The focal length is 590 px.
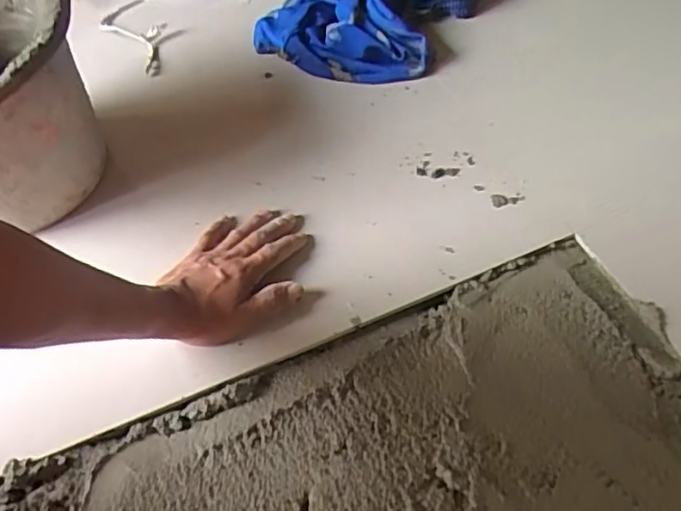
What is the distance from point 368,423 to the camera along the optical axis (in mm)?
472

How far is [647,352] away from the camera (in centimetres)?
48.6

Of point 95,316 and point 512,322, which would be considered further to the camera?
point 512,322

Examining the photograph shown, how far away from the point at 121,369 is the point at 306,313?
0.17m

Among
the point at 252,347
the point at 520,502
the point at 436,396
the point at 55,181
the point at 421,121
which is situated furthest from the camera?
the point at 421,121

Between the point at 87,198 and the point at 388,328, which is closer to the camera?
the point at 388,328

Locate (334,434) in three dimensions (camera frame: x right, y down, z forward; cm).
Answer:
(-0.4, 14.0, 46.9)

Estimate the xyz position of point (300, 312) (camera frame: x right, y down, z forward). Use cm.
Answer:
(-3.5, 5.0, 52.6)

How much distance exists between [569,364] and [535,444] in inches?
3.01

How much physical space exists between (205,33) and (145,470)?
62.0 cm

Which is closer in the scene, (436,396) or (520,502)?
(520,502)

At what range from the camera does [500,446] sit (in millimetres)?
450

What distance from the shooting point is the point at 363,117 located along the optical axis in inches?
27.78

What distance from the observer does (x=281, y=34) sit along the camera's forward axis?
0.73 m

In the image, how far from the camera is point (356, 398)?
487mm

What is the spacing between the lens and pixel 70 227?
629 mm

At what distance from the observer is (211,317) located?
495mm

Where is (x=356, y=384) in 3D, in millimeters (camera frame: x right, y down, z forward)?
(14, 106, 495)

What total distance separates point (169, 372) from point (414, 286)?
0.23 meters

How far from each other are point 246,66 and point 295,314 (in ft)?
1.34

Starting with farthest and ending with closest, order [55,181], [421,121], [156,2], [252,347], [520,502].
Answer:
[156,2], [421,121], [55,181], [252,347], [520,502]

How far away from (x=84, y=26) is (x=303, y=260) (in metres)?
0.56

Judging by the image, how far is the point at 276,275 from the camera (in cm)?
53.6
